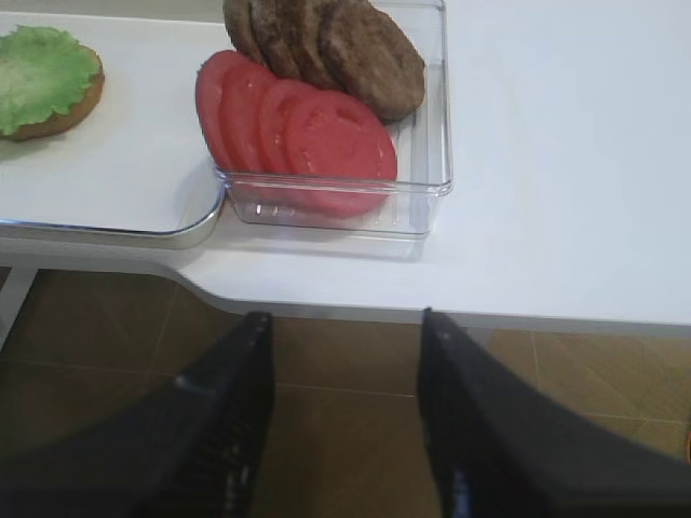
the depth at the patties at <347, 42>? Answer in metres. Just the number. 0.350
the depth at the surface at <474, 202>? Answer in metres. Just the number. 0.348
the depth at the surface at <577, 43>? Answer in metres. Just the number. 0.452
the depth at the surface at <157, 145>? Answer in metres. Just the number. 0.371
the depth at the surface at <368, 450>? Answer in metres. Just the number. 1.081
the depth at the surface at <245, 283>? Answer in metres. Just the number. 0.308
